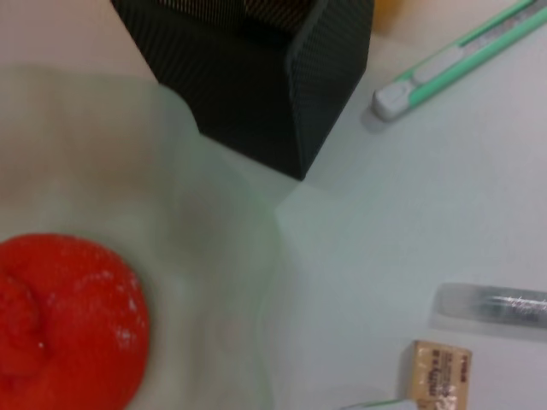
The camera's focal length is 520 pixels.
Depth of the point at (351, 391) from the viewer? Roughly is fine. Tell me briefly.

Around 23 cm.

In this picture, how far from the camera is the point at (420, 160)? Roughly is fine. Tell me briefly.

Maybe 26 cm.

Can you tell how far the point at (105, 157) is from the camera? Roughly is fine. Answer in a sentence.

The depth is 25 cm.

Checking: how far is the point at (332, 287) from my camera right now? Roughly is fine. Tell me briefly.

Roughly 24 cm from the viewpoint.

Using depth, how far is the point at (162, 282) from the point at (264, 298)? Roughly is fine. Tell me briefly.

Best guess: 5 cm.

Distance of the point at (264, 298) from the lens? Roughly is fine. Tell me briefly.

Looks like 24 cm.

